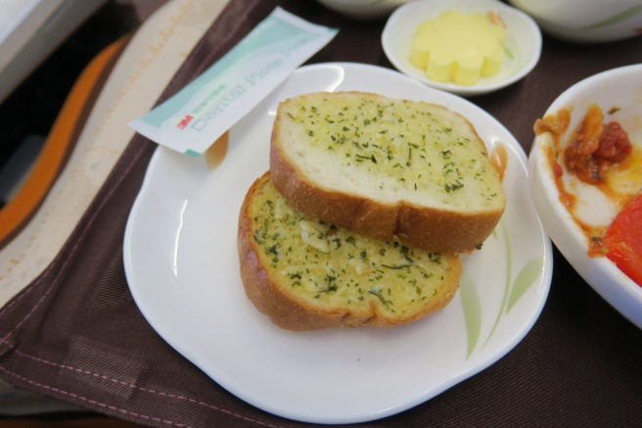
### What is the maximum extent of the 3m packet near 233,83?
I make the 3m packet near 233,83 about 3.5 inches.

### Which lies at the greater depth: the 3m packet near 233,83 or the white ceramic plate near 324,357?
The 3m packet lies farther out.

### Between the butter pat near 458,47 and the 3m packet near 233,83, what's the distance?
4.1 inches or so.

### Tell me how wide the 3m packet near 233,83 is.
The 3m packet near 233,83: about 1.0 inches.

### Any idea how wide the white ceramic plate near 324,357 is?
Around 6.1 inches, I'd say.

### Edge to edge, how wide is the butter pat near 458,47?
Just about 1.7 inches.

